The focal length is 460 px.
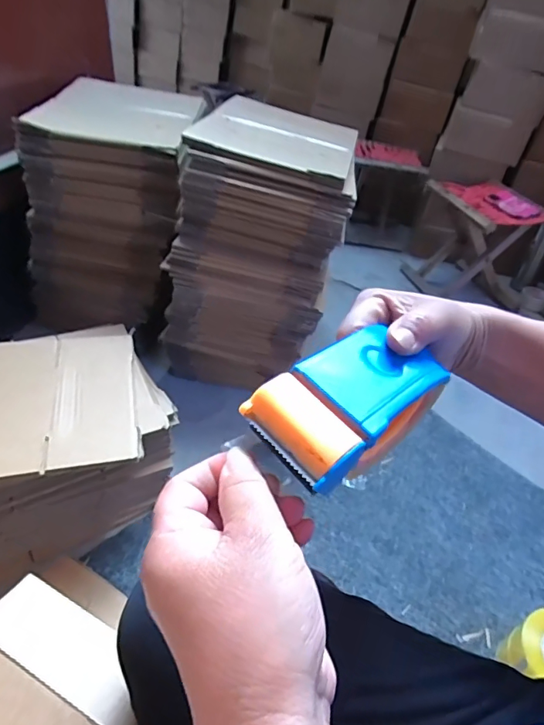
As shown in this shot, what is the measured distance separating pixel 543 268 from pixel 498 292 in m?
0.231

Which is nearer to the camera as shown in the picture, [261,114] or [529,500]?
[529,500]

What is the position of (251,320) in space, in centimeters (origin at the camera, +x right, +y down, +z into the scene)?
(-4.2, -8.6, 94.5)

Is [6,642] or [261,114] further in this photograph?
[261,114]

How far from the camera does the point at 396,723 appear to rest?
301 mm

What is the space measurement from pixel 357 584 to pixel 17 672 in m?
0.491

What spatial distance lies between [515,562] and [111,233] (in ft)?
3.252

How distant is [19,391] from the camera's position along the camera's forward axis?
72.1cm

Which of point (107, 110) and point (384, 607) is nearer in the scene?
point (384, 607)

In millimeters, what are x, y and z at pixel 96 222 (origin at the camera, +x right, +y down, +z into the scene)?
(-368, -293, 970)

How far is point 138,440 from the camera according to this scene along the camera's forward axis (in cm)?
68.9

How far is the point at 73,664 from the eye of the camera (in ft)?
1.332

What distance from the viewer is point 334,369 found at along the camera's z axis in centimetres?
27.1

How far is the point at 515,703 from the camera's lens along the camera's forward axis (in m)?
0.328

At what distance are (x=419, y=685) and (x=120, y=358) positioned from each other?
0.653 meters

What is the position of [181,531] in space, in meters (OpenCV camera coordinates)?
(-0.040, 0.075, 0.207)

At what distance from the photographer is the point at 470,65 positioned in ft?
5.377

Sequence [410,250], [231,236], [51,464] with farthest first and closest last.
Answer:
[410,250] > [231,236] > [51,464]

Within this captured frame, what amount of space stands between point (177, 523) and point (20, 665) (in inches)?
12.49

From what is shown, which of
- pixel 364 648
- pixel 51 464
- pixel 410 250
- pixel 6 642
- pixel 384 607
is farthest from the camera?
pixel 410 250

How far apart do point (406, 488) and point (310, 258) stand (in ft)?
1.574

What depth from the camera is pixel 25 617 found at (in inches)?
17.04

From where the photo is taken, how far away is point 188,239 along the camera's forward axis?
90.9 cm
